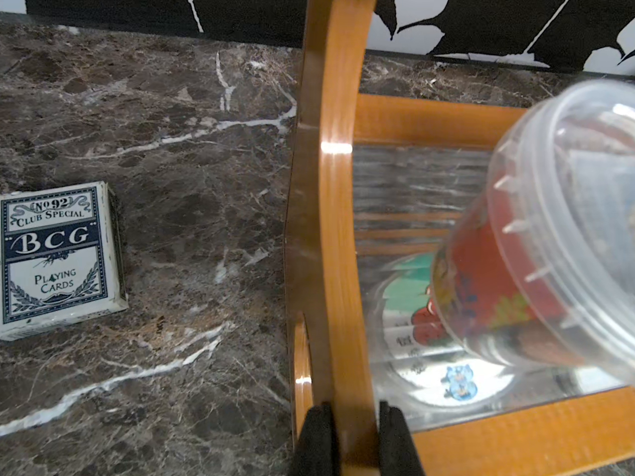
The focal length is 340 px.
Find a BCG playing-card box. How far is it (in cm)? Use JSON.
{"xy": [55, 258], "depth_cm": 21.9}
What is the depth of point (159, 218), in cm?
26.4
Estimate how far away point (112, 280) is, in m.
0.222
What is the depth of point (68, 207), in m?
0.233
